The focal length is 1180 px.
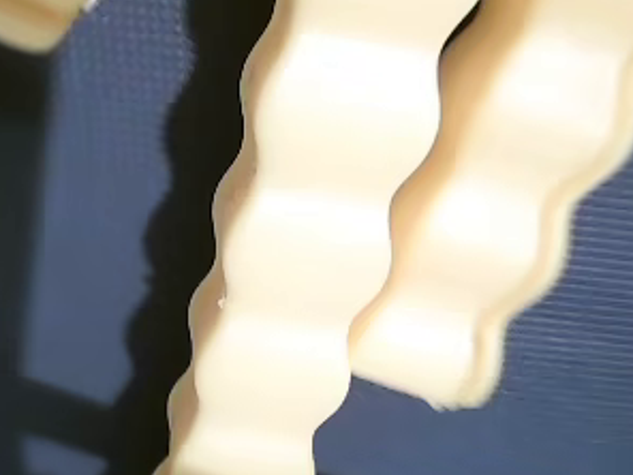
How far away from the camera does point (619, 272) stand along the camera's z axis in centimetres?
12.4

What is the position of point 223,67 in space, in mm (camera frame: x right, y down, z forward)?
(-9, -17, 114)

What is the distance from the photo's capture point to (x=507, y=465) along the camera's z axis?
0.443 ft

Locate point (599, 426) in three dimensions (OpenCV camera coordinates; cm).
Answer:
(3.3, 2.2, 13.3)

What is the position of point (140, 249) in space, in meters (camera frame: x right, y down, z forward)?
(-0.019, 0.001, 0.123)

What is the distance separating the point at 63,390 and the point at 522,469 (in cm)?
5.4

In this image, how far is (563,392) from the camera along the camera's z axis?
0.131 meters

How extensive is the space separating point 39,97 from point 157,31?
0.046 feet

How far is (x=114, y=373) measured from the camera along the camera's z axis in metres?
0.130

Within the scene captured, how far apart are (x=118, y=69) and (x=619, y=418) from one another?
2.71 inches

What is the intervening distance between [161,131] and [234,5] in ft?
0.050

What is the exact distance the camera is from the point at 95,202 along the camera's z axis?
0.121m

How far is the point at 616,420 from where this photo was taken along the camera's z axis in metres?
0.132

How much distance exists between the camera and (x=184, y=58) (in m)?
0.114

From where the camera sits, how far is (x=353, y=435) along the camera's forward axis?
134 mm

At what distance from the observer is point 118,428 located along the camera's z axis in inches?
5.23

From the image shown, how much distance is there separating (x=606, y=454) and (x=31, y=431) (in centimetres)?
6.8
